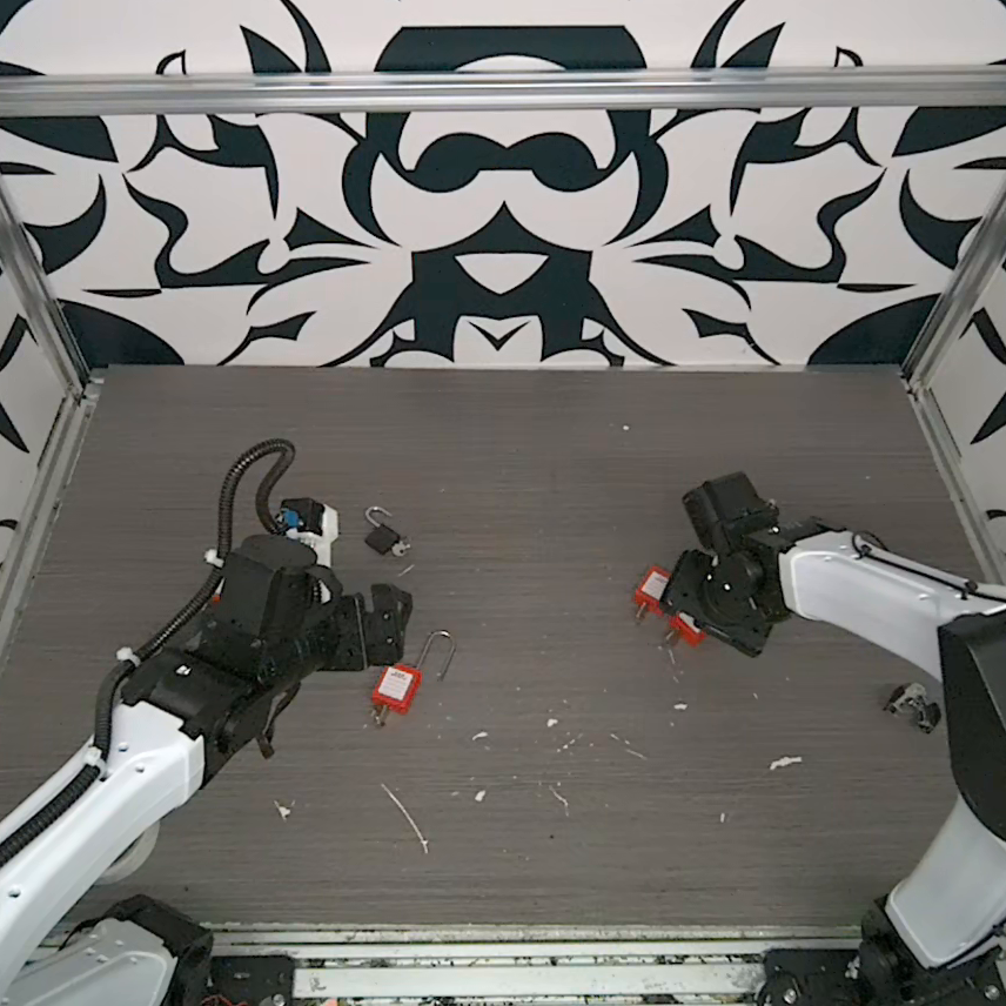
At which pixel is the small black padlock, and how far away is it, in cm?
(382, 537), 106.6 cm
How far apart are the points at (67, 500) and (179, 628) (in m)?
0.560
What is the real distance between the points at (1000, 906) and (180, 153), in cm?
104.4
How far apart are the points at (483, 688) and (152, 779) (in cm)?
46.9
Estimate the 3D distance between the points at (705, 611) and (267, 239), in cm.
69.8
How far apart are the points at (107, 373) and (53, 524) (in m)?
0.263
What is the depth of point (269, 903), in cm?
81.3
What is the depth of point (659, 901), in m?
0.812
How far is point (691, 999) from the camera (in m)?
0.768
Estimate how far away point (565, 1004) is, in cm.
76.2
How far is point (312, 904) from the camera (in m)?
0.811
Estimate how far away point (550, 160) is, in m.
1.051
